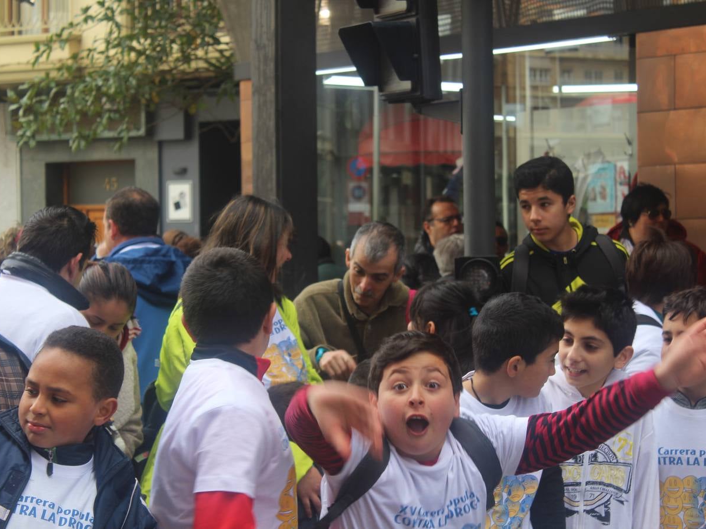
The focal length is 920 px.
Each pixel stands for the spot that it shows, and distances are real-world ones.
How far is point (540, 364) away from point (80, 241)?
191 centimetres

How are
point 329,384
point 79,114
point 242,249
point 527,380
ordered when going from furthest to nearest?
point 79,114
point 242,249
point 527,380
point 329,384

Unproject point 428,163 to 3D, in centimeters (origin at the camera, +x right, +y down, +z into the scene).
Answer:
(82, -110, 1010)

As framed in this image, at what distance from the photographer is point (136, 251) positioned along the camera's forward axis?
4928 mm

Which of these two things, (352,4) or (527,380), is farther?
(352,4)

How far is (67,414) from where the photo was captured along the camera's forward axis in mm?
2634

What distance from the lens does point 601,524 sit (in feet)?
10.3

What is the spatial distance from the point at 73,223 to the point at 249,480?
5.94 feet

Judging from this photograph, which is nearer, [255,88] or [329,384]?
[329,384]

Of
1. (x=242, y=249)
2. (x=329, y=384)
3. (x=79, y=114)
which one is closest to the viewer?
(x=329, y=384)

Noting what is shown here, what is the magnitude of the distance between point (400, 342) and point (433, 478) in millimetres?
388

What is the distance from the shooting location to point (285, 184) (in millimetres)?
5668

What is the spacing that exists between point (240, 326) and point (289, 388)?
2.09ft

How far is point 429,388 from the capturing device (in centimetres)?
252

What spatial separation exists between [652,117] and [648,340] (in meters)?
3.74

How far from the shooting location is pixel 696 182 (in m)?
6.95

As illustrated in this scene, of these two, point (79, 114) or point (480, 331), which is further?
point (79, 114)

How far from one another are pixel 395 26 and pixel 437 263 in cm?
198

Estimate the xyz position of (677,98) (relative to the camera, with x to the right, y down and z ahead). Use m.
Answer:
(2.47, -1.27, 7.03)

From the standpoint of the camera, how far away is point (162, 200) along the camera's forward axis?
13657 mm

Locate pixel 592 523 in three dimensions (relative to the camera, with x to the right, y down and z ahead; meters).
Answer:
(0.82, 0.88, 3.14)

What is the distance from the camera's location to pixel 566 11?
7006 mm

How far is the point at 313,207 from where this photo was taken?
5791 mm
